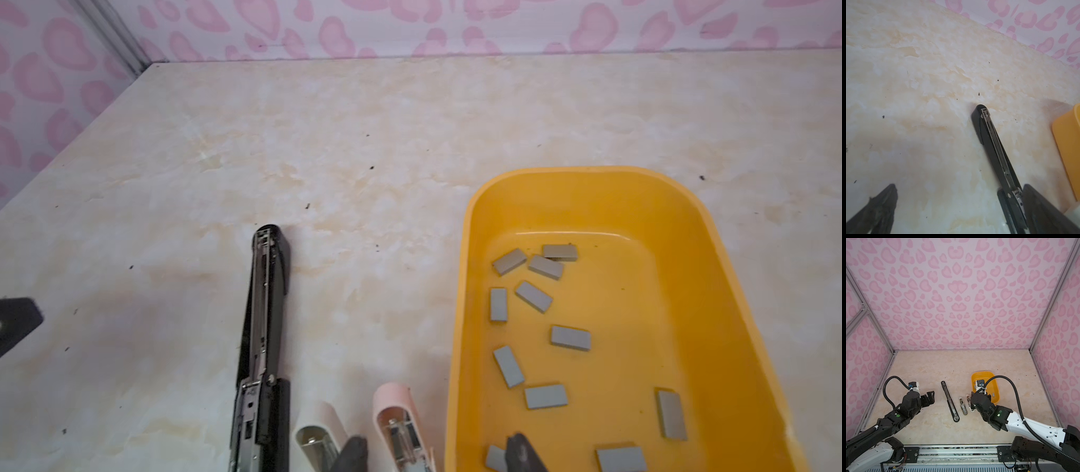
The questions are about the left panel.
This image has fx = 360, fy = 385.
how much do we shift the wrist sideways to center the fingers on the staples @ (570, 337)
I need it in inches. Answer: From here, 4.1 inches to the right.
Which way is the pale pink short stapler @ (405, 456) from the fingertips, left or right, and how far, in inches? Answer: I'd say 0.6 inches to the left.
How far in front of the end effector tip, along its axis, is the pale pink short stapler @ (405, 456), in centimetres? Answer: Close to 7.9 centimetres.
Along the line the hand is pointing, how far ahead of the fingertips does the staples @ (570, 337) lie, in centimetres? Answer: It's 14.4 centimetres.
